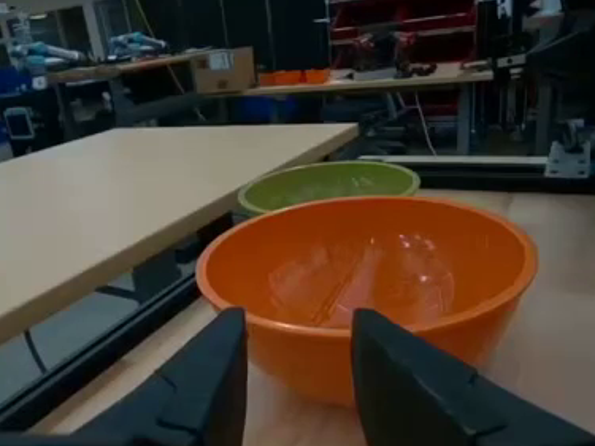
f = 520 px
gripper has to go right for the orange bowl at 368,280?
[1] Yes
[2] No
1
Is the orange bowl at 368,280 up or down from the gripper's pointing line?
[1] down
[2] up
1
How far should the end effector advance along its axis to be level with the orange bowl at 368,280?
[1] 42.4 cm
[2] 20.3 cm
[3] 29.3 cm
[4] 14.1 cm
3
